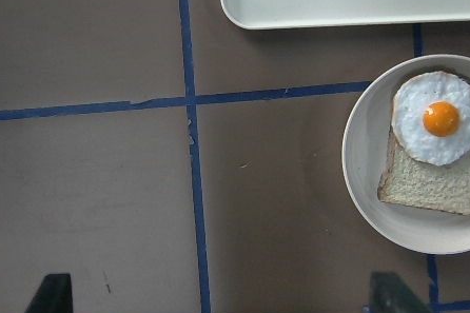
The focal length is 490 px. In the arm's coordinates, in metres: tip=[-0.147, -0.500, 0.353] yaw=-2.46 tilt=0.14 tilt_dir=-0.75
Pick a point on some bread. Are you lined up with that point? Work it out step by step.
Bread: at (457, 187)
Spot straight below the gripper: (201, 172)
Gap right in the image ≈ 0.257 m
Gap up in the image ≈ -0.018 m
Image right, in the arm's axes = (cos(yaw), sin(yaw)) = (cos(-2.46), sin(-2.46)) = (-0.777, -0.630)
Image up, in the arm's axes = (-sin(yaw), cos(yaw)) = (0.630, -0.777)
Move = gap right · image right + gap up · image up = 0.257 · (-0.777, -0.630) + (-0.018) · (0.630, -0.777) = (-0.211, -0.148) m
New position = tip + move = (-0.147, -0.500) + (-0.211, -0.148) = (-0.358, -0.648) m
Length of the move = √((-0.211)² + (-0.148)²) = 0.258 m
Lined up (within 0.02 m)? 0.258 ≥ 0.02, so no
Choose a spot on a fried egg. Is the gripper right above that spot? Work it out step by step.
Fried egg: at (439, 114)
Spot straight below the gripper: (201, 172)
Gap right in the image ≈ 0.233 m
Gap up in the image ≈ 0.056 m
Image right, in the arm's axes = (cos(yaw), sin(yaw)) = (cos(-2.46), sin(-2.46)) = (-0.777, -0.630)
Image up, in the arm's axes = (-sin(yaw), cos(yaw)) = (0.630, -0.777)
Move = gap right · image right + gap up · image up = 0.233 · (-0.777, -0.630) + 0.056 · (0.630, -0.777) = (-0.146, -0.190) m
New position = tip + move = (-0.147, -0.500) + (-0.146, -0.190) = (-0.293, -0.690) m
Length of the move = √((-0.146)² + (-0.190)²) = 0.240 m
Lined up (within 0.02 m)? 0.240 ≥ 0.02, so no
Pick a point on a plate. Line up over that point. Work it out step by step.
Plate: at (423, 230)
Spot straight below the gripper: (201, 172)
Gap right in the image ≈ 0.226 m
Gap up in the image ≈ -0.063 m
Image right, in the arm's axes = (cos(yaw), sin(yaw)) = (cos(-2.46), sin(-2.46)) = (-0.777, -0.630)
Image up, in the arm's axes = (-sin(yaw), cos(yaw)) = (0.630, -0.777)
Move = gap right · image right + gap up · image up = 0.226 · (-0.777, -0.630) + (-0.063) · (0.630, -0.777) = (-0.215, -0.093) m
New position = tip + move = (-0.147, -0.500) + (-0.215, -0.093) = (-0.362, -0.593) m
Length of the move = √((-0.215)² + (-0.093)²) = 0.234 m
Already lined up (within 0.02 m)? 0.234 ≥ 0.02, so no
